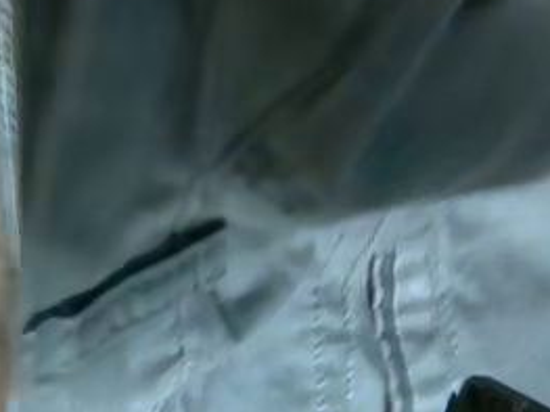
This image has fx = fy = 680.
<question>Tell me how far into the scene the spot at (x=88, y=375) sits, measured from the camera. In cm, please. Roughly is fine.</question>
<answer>16</answer>
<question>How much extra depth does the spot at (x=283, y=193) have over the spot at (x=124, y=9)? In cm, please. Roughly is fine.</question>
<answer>4</answer>
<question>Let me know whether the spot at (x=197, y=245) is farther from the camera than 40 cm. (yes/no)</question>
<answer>no</answer>
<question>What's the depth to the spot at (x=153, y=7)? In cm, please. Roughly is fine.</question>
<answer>14</answer>
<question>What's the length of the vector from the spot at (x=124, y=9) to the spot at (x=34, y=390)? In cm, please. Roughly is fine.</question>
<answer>9</answer>
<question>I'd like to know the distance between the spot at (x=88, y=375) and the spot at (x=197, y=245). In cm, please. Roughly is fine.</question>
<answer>4</answer>
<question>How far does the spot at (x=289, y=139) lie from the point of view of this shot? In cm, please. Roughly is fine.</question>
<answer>16</answer>
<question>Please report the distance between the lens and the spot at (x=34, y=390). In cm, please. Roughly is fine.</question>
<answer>16</answer>
